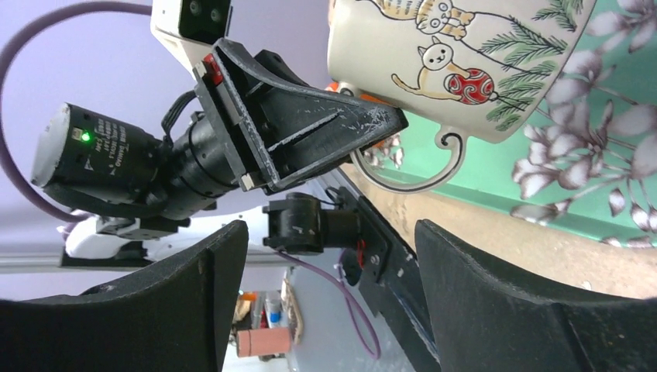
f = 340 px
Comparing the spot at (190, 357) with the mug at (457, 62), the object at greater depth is the mug at (457, 62).
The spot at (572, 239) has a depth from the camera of 24 cm.
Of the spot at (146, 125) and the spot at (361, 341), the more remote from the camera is the spot at (146, 125).
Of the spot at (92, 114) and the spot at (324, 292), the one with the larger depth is the spot at (324, 292).
